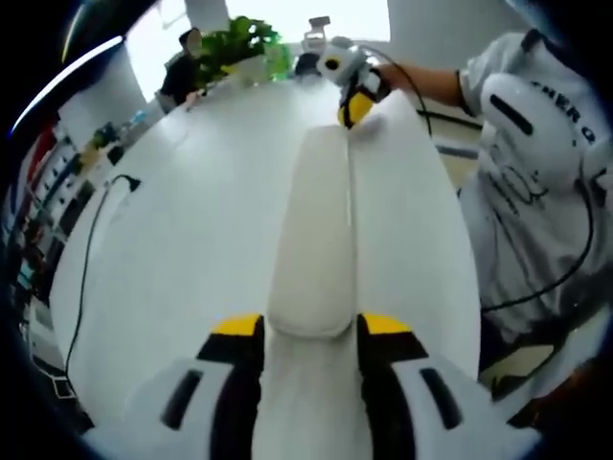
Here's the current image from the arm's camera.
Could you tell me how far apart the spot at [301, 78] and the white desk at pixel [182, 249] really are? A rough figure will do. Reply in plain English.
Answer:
71 cm or so.
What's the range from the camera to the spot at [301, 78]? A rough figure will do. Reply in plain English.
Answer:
The camera is 59 cm from the spot at [301, 78].
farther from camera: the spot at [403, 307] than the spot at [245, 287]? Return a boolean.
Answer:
false
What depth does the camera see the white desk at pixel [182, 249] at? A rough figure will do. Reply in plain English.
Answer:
Around 19 cm.
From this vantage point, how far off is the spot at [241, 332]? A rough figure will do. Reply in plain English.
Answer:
Estimated at 9 cm.
